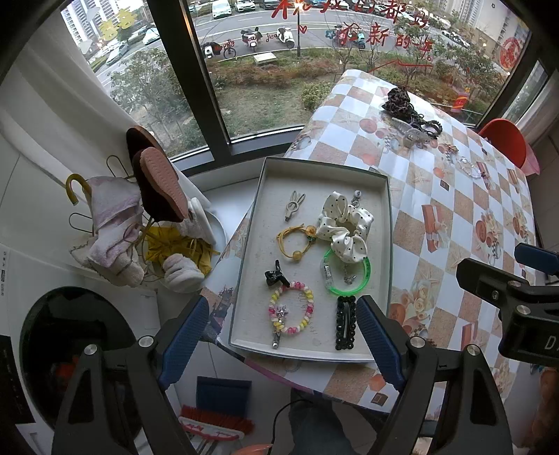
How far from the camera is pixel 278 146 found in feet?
2.835

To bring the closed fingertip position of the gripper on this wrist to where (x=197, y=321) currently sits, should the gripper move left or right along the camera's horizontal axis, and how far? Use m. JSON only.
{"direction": "left", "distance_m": 0.043}

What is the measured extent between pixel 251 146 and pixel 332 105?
512mm

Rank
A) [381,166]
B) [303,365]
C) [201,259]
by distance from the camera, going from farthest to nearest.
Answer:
[201,259], [381,166], [303,365]

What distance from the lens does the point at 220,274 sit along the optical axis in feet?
1.065

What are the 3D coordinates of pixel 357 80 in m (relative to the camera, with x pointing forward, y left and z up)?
(0.467, -0.215, 0.453)

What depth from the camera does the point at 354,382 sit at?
0.853ft

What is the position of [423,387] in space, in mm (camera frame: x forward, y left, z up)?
(47, -47, -49)

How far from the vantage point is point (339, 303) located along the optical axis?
0.290 meters

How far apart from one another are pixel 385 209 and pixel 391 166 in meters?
0.118

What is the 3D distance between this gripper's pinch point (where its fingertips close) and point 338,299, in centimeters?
18.9

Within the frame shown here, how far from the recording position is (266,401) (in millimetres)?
693

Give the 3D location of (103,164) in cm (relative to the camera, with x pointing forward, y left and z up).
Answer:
(44.9, 53.3, 22.2)

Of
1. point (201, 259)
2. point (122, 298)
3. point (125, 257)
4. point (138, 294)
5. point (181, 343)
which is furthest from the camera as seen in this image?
point (201, 259)

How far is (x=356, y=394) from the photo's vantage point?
9.94 inches

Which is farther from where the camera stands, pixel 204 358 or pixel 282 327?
pixel 204 358

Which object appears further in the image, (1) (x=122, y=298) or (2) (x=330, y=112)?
(1) (x=122, y=298)

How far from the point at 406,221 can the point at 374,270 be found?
0.115m

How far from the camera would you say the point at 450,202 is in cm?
34.5

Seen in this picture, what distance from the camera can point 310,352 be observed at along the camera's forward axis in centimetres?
27.4

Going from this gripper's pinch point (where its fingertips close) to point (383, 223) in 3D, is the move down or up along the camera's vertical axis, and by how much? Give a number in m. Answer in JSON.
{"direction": "up", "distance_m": 0.060}

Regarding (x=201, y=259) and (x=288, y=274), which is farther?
(x=201, y=259)

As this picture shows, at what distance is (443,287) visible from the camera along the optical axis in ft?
0.971

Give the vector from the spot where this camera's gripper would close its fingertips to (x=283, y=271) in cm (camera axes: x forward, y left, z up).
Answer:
(18.2, -0.3, -1.2)

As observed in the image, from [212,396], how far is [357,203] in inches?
34.17

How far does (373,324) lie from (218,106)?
2.645 feet

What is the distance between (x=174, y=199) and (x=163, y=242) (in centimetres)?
44.3
